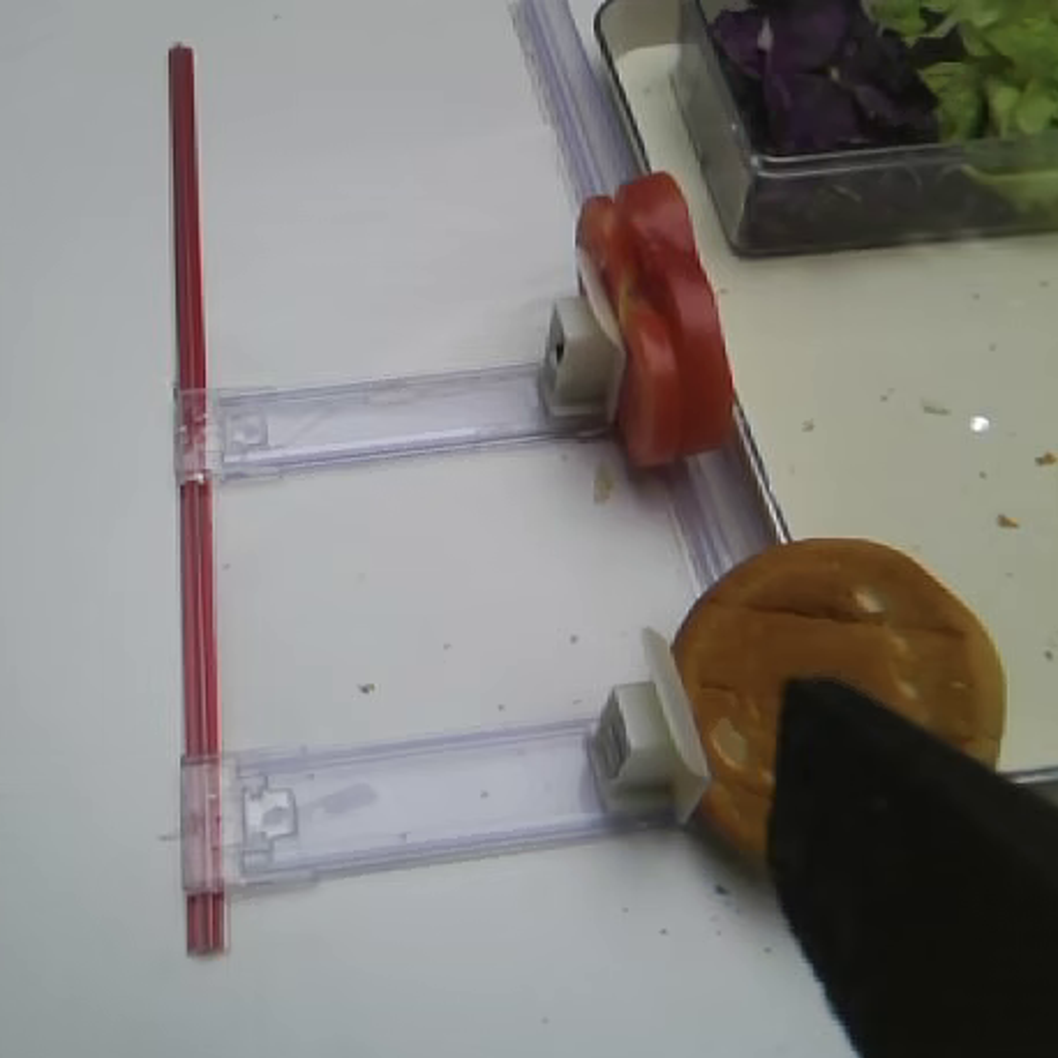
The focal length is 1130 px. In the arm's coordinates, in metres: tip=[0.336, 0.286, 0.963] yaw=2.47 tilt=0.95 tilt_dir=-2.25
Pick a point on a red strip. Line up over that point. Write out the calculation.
Red strip: at (197, 532)
Where the gripper would land: (372, 1046)
Gap right in the image ≈ -0.057 m
Gap up in the image ≈ 0.159 m
Image right, in the arm's axes = (cos(yaw), sin(yaw)) = (cos(2.47), sin(2.47)) = (-0.783, 0.622)
Image up, in the arm's axes = (-sin(yaw), cos(yaw)) = (-0.622, -0.783)
Move = gap right × image right + gap up × image up = -0.057 × (-0.783, 0.622) + 0.159 × (-0.622, -0.783) = (-0.054, -0.160) m
Goal = tip + move = (0.336, 0.286) + (-0.054, -0.160) = (0.282, 0.126) m
Distance to move = √((-0.054)² + (-0.160)²) = 0.169 m
Lined up before moving (within 0.02 m)? 0.169 ≥ 0.02, so no
